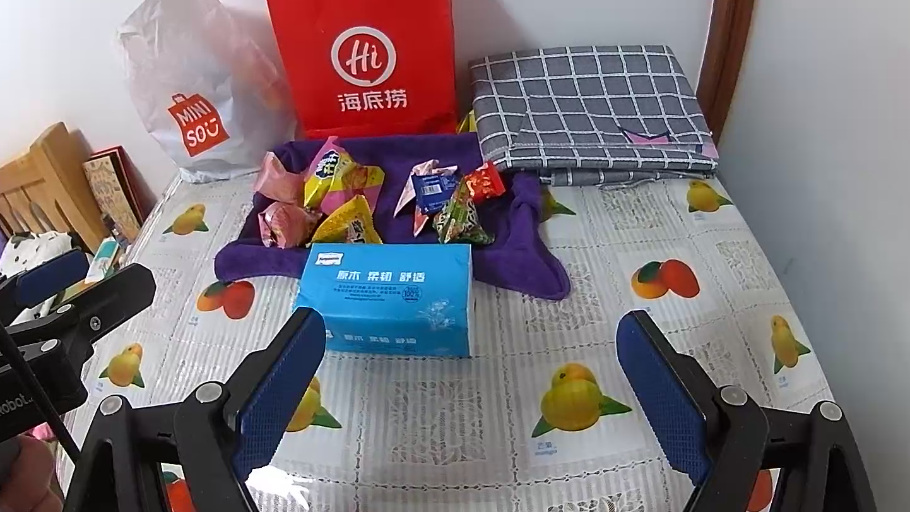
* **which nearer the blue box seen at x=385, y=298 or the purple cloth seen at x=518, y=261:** blue box
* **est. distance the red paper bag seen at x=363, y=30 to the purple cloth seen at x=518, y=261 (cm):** 32.5
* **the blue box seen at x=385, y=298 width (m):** 0.099
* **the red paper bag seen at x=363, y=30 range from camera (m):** 0.429
